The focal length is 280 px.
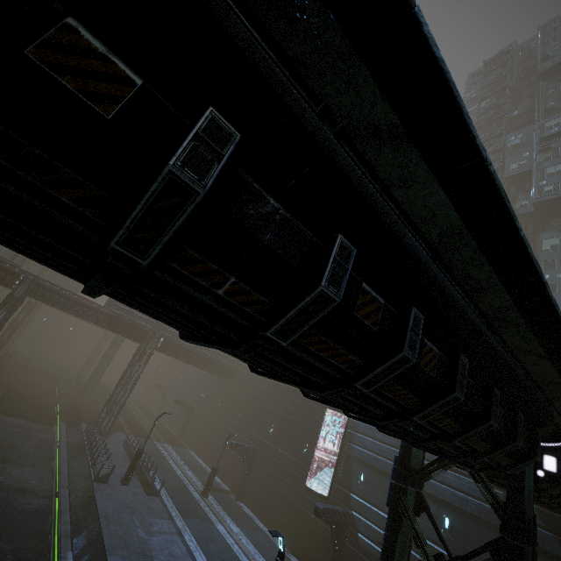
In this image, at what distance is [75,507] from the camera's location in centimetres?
1864

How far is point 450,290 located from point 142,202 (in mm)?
3404

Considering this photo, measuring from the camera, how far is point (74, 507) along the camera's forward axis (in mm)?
18641

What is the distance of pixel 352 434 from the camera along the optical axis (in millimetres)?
23719

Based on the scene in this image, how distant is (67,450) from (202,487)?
13.1m

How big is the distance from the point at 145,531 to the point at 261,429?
15678mm

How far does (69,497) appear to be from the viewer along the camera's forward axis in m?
18.5

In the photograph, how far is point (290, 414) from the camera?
2972 cm

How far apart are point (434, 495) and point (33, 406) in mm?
43376

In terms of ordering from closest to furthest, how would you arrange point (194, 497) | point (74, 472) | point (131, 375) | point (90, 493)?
1. point (90, 493)
2. point (74, 472)
3. point (194, 497)
4. point (131, 375)

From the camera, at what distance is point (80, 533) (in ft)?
53.8

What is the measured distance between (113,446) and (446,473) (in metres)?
30.4

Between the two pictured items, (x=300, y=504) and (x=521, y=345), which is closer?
(x=521, y=345)

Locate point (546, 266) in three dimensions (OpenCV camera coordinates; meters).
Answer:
(31.00, -1.69, 32.69)

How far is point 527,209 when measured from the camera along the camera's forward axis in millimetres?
36031

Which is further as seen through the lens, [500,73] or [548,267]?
[500,73]

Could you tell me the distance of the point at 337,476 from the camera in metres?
23.0

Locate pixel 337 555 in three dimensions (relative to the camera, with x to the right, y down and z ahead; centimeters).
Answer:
(401, 1920, 1959)

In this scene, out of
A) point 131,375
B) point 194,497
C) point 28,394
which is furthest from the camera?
point 28,394

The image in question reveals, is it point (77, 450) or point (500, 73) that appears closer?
point (77, 450)

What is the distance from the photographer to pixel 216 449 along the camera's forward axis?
3578 centimetres

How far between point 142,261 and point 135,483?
2937 centimetres

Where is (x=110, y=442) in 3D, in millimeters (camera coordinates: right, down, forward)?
(-18046, 17207, 29844)
